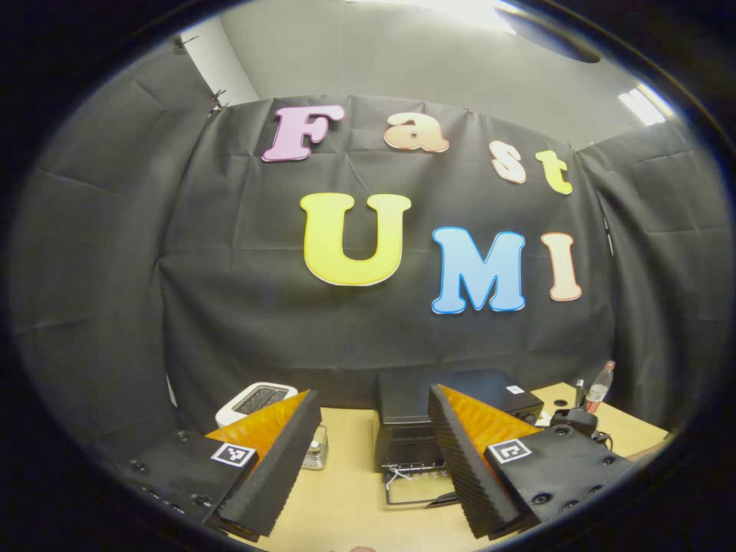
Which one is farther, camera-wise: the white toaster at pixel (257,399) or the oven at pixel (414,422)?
white toaster
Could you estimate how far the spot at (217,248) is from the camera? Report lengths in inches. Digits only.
27
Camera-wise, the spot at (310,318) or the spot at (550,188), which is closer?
spot at (310,318)
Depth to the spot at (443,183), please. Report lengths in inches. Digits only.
31
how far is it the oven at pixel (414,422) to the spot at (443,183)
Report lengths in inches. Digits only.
33
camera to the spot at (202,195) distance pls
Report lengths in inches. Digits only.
27
